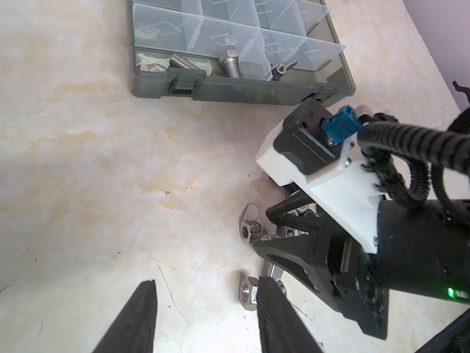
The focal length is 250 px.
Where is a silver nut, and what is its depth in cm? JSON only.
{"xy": [249, 282], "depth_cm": 23.5}
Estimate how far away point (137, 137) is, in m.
0.259
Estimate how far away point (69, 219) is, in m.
0.214
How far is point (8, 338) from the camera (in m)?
0.178
